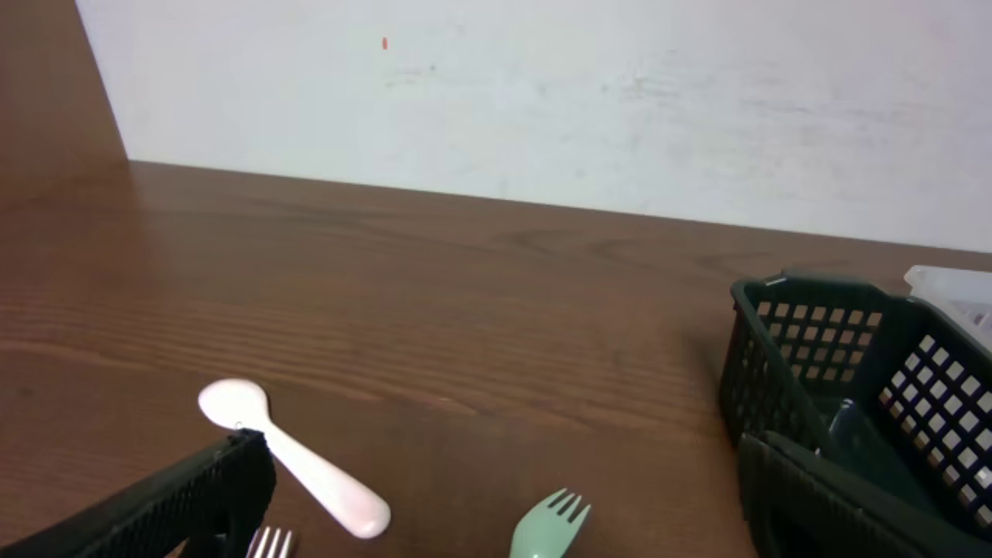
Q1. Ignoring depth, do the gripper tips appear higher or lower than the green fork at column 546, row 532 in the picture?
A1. In the picture, the gripper tips appear higher than the green fork at column 546, row 532.

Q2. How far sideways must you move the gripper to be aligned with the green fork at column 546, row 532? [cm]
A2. Something like 2.4 centimetres right.

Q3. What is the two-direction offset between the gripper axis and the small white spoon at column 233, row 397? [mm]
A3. Move 167 millimetres left and 132 millimetres down.

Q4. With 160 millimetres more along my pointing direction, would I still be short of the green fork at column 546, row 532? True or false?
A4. False

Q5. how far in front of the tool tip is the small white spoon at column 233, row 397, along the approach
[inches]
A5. 7.0 inches along the approach axis.

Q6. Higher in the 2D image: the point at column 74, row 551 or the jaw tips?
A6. In the 2D image, the jaw tips appear higher than the point at column 74, row 551.

